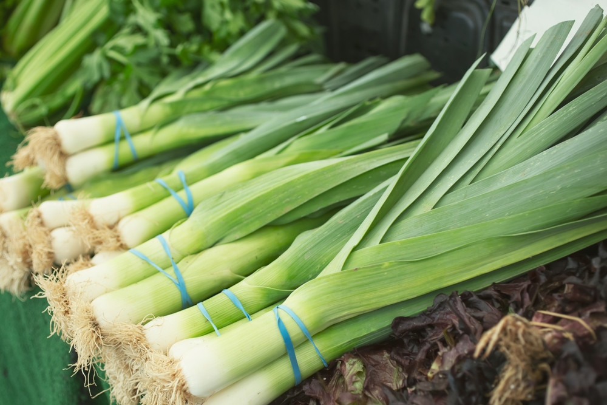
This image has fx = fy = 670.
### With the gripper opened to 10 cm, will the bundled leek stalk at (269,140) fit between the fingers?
yes

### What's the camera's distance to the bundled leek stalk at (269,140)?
~0.657 m

